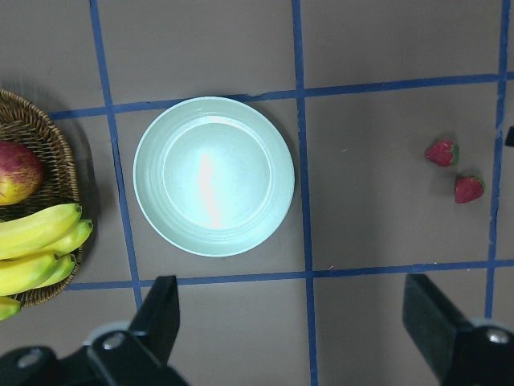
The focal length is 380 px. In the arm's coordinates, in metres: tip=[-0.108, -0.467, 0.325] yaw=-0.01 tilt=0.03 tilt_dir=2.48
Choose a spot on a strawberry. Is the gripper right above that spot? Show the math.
Strawberry: pixel (443, 153)
Spot straight below the gripper: (284, 176)
Error right in the picture ~ 0.187 m
Error up in the picture ~ 0.027 m
Picture right, in the arm's axes = (cos(yaw), sin(yaw)) = (cos(-0.01), sin(-0.01)) = (1.000, -0.010)
Picture up, in the arm's axes = (-sin(yaw), cos(yaw)) = (0.010, 1.000)
Move = error right * picture right + error up * picture up = 0.187 * (1.000, -0.010) + 0.027 * (0.010, 1.000) = (0.187, 0.025) m
Goal = tip + move = (-0.108, -0.467) + (0.187, 0.025) = (0.079, -0.442) m
Length of the move = sqrt(0.187**2 + 0.025**2) = 0.189 m
Lined up (within 0.02 m)? 0.189 >= 0.02, so no
